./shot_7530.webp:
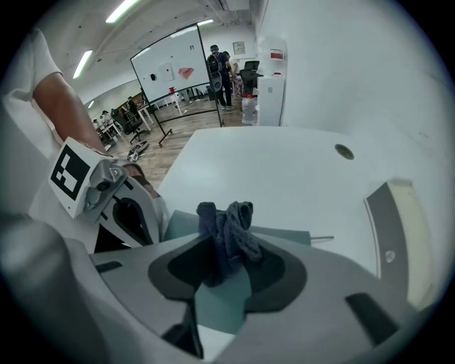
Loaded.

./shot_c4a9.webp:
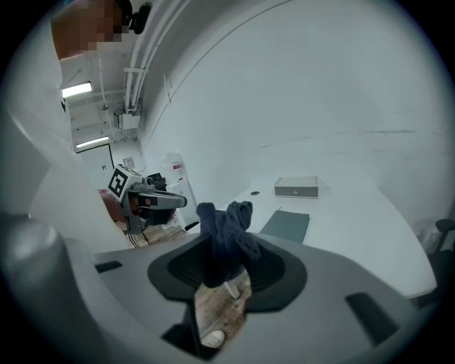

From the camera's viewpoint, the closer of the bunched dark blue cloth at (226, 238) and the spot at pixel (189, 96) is the bunched dark blue cloth at (226, 238).
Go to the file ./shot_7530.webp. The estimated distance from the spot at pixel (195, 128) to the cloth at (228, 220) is 230.9 centimeters.
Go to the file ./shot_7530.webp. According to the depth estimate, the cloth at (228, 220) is 9.6 centimeters from the camera.
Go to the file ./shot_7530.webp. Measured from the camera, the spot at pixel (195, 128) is 201.3 centimeters away.
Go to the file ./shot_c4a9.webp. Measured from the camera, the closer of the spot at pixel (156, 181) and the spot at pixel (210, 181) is the spot at pixel (210, 181).
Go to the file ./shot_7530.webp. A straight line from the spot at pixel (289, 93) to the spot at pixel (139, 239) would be 133.9 centimeters long.
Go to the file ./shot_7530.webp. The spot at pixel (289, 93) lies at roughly 77.8 centimeters from the camera.
